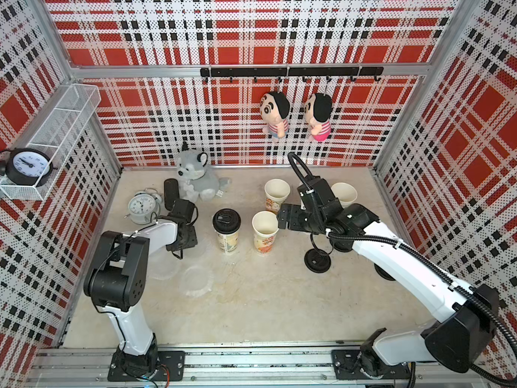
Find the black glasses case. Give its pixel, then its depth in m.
(170, 185), 1.150 m
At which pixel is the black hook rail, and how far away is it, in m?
(352, 72), 0.904 m
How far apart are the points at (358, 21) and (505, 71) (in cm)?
39.6
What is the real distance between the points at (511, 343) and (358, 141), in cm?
93.7
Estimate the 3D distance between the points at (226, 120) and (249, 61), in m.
0.258
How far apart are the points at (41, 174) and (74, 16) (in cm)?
49.8
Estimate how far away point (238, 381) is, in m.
0.735
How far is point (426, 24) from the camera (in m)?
0.829
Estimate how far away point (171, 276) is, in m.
0.917
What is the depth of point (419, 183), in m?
1.016
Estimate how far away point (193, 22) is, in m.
0.818
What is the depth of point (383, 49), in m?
0.886
